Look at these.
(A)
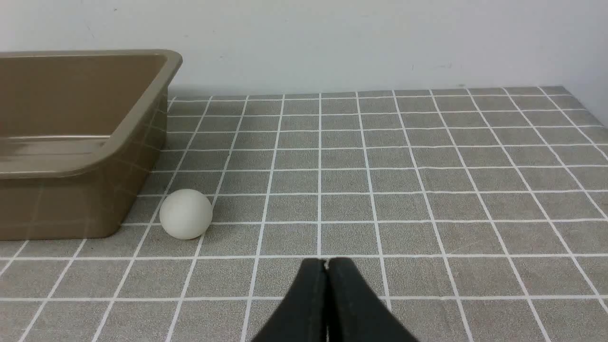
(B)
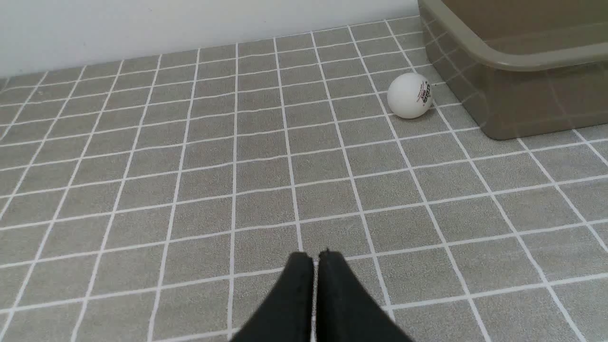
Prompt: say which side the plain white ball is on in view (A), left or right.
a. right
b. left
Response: b. left

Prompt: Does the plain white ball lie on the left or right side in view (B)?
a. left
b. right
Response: b. right

